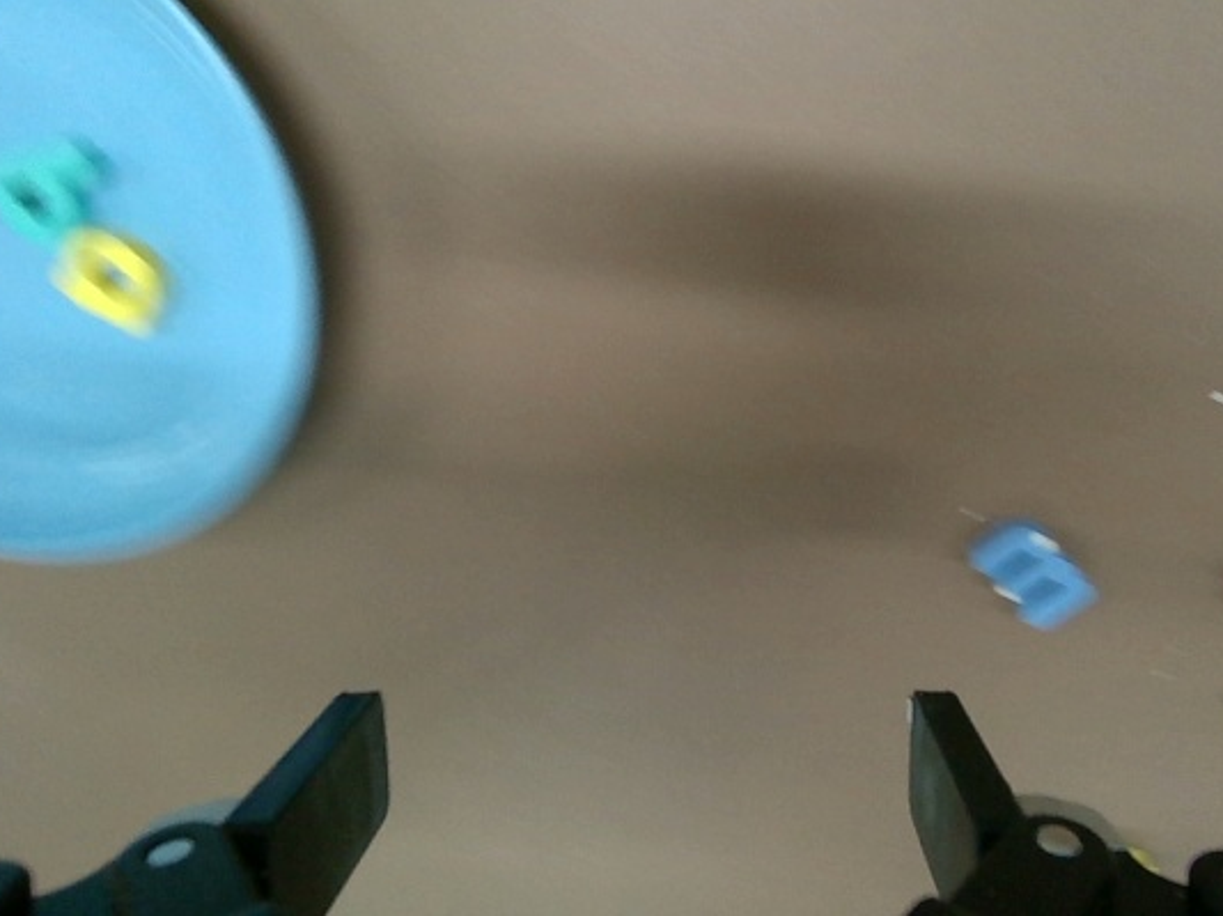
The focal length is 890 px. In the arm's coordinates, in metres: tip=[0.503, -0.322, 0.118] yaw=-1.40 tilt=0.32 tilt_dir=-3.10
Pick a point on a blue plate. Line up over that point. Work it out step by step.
Blue plate: pixel (111, 439)
Where the gripper would land: (690, 418)
Offset right in the image ≈ -0.182 m
Offset up in the image ≈ -0.003 m
Image right, in the arm's axes = (cos(yaw), sin(yaw)) = (cos(-1.40), sin(-1.40)) = (0.170, -0.985)
Image up, in the arm's axes = (-sin(yaw), cos(yaw)) = (0.985, 0.170)
Move = offset right × image right + offset up × image up = -0.182 × (0.170, -0.985) + (-0.003) × (0.985, 0.170) = (-0.034, 0.179) m
Goal = tip + move = (0.503, -0.322) + (-0.034, 0.179) = (0.469, -0.143) m
Length of the move = √((-0.034)² + 0.179²) = 0.182 m
Lined up to begin with (within 0.02 m)? 0.182 ≥ 0.02, so no
